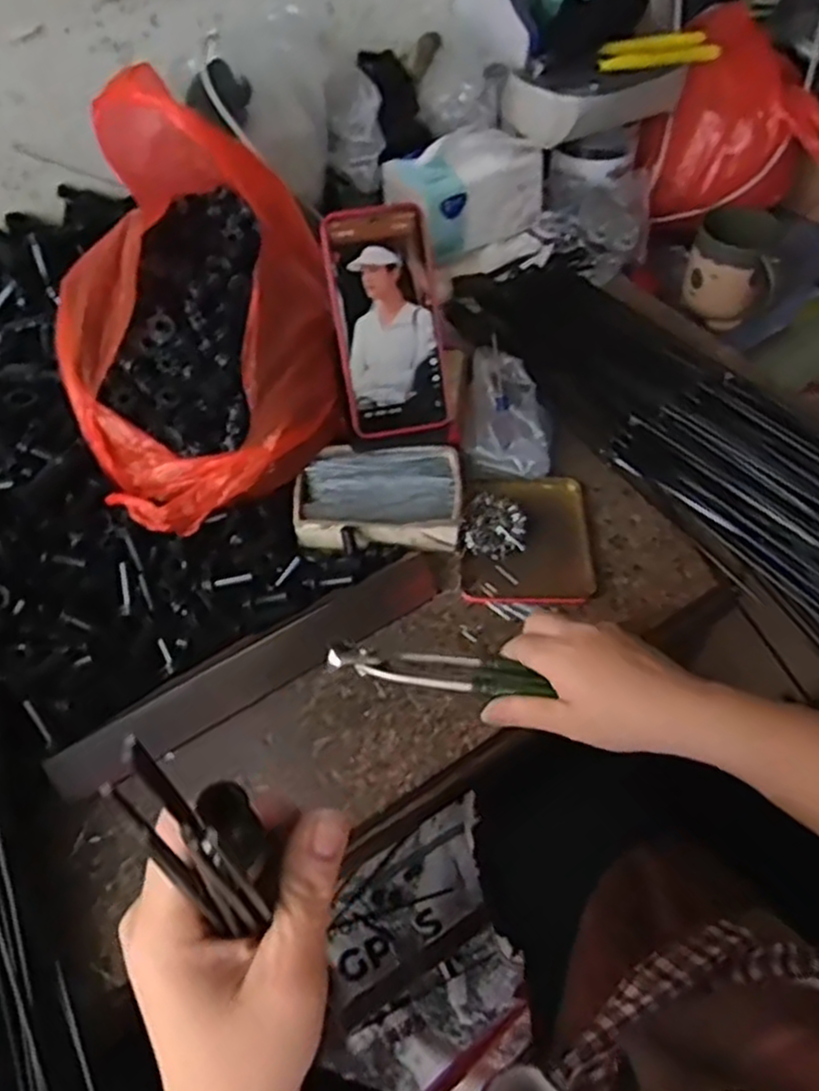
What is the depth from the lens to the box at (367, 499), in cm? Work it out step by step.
Opposite edges: (293, 499), (462, 499)
Physical size across the line of sight ≈ 13.5 cm
Size in the image = 462 − 293 = 169 px
Focal length ≈ 770 px
Depth = focal length × physical size ÷ size in the image = 770 × 13.5 ÷ 169 = 61.5 cm
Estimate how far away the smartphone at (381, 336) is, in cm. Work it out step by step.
Opposite edges: (372, 207), (410, 436)
Physical size across the line of sight ≈ 17.6 cm
Size in the image = √((410 − 372)² + (436 − 207)²) = 232 px
Depth = focal length × physical size ÷ size in the image = 770 × 17.6 ÷ 232 = 58.4 cm
